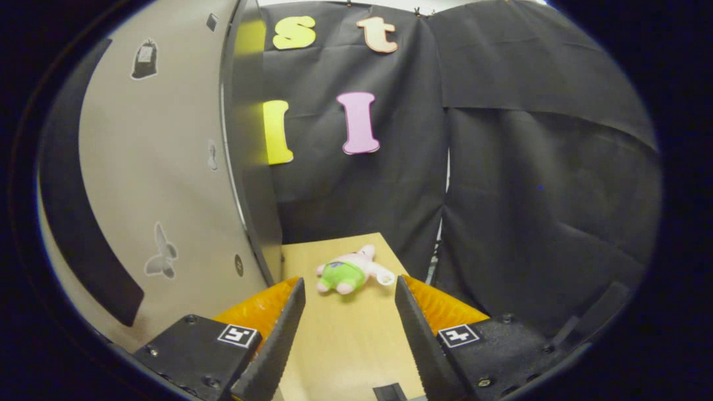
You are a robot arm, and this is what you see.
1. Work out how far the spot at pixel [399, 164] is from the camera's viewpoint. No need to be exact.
~1.12 metres
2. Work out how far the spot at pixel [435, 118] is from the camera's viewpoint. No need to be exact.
~1.06 metres
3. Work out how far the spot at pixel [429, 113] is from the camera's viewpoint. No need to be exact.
~1.05 metres
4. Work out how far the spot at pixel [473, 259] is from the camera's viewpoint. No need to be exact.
~1.05 metres
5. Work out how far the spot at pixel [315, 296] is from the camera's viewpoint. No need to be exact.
~0.58 metres
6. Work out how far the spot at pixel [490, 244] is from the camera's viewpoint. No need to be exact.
~0.95 metres
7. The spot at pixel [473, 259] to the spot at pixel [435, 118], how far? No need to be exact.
~0.94 metres
